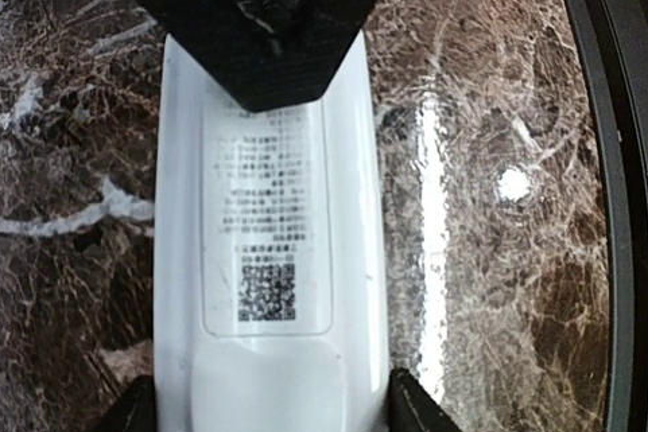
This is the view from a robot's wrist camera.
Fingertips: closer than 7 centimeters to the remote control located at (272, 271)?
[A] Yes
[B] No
[A] Yes
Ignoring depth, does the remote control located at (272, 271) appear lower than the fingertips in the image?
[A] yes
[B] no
[B] no
